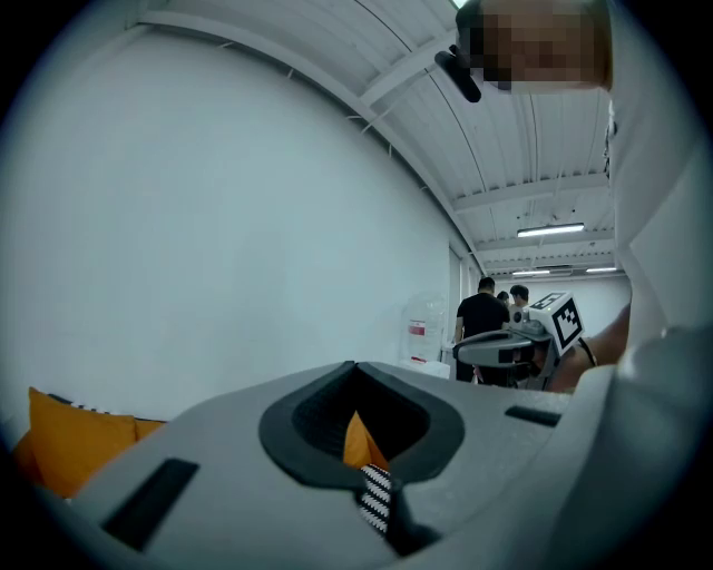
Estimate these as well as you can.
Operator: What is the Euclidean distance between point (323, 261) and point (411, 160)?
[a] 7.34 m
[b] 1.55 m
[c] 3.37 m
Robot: [b]
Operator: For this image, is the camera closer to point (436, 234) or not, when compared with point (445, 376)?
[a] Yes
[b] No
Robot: [b]
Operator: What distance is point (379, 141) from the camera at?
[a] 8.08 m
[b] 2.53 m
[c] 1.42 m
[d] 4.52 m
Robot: [c]
